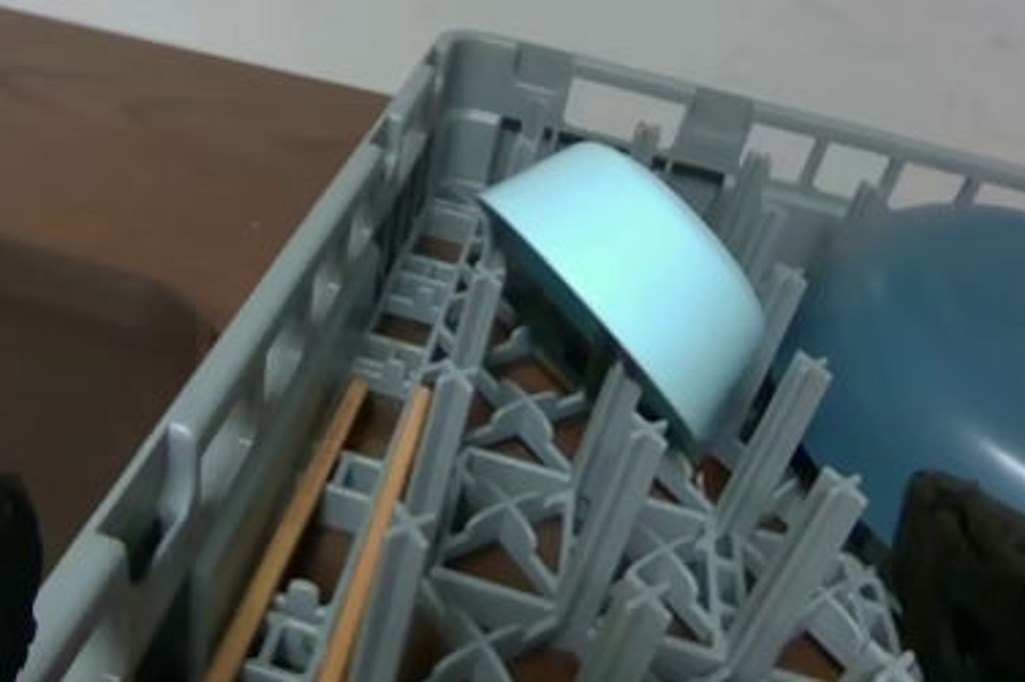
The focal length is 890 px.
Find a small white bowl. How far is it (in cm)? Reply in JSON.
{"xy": [604, 237], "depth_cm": 28.0}
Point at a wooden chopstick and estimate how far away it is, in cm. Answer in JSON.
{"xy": [254, 607], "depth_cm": 24.7}
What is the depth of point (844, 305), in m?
0.320
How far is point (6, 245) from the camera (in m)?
0.393
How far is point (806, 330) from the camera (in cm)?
32.6
